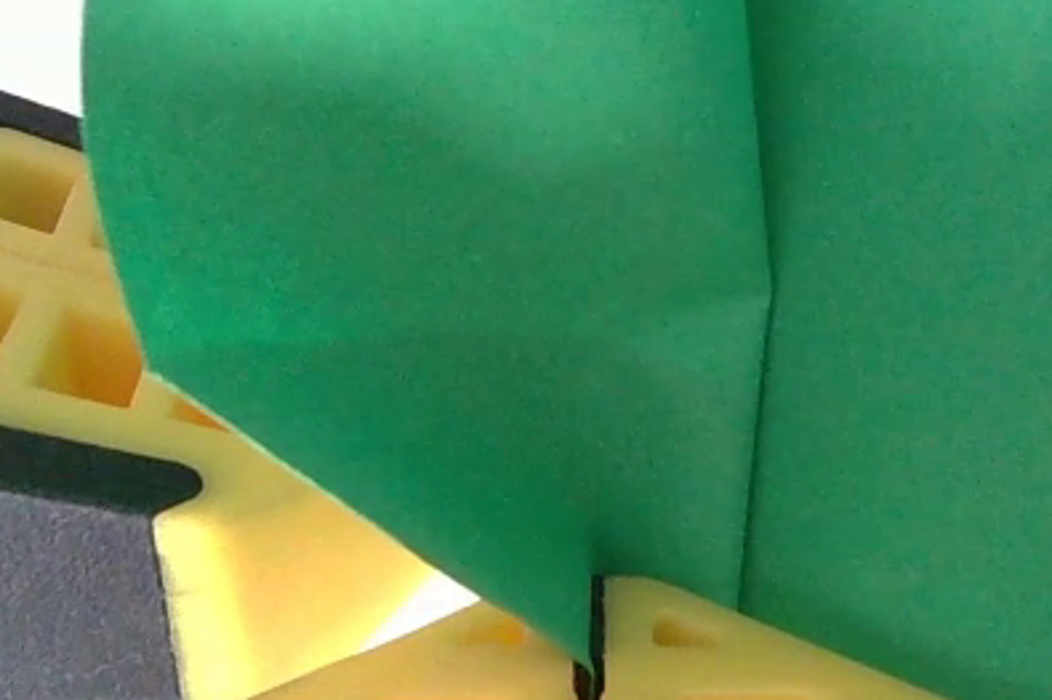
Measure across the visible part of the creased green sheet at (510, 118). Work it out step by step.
Physical size ≈ 4.6 cm
Opposite edges: (89, 118), (752, 118)
Size in pixels = 752 − 89 = 663 px
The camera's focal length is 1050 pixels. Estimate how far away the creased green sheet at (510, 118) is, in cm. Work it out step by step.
Depth = focal length × physical size ÷ size in pixels = 1050 × 4.6 ÷ 663 = 7.3 cm
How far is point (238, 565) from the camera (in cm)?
8.1
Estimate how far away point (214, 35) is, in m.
0.065
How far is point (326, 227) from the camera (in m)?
0.071
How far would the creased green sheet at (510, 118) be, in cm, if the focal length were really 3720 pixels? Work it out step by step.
Depth = focal length × physical size ÷ size in pixels = 3720 × 4.6 ÷ 663 = 25.8 cm
